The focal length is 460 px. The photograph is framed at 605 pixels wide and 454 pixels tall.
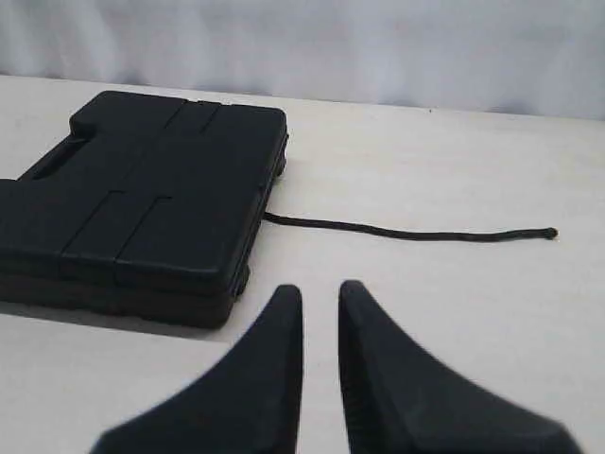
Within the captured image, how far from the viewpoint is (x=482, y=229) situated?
1.393ft

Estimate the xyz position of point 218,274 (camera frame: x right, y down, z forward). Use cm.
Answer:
(-5.3, 4.2, 29.7)

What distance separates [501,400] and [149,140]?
40.4cm

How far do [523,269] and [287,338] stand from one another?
349mm

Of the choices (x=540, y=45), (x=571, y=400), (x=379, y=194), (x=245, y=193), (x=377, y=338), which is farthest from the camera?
(x=540, y=45)

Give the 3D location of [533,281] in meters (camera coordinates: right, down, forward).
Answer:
(0.184, 0.057, 0.373)

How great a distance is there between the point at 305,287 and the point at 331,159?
0.198 meters

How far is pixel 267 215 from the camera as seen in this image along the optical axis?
1.412ft

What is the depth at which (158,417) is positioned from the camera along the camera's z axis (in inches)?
2.41

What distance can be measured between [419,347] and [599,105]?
658 millimetres

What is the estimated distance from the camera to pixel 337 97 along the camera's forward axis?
25.60 inches

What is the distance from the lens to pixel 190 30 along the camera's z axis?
621 millimetres

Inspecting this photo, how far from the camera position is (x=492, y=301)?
13.95 inches

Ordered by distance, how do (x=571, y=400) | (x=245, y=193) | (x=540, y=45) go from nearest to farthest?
1. (x=571, y=400)
2. (x=245, y=193)
3. (x=540, y=45)

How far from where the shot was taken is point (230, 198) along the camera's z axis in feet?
1.165

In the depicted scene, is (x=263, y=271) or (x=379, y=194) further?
(x=379, y=194)

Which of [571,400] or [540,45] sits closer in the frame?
[571,400]

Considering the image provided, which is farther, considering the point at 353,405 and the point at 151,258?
the point at 151,258

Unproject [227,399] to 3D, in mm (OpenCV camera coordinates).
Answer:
(-10, 27, 66)

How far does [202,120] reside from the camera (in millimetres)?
457

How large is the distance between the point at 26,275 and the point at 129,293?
0.068 m

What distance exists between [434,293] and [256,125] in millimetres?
227

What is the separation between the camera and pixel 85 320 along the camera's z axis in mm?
332
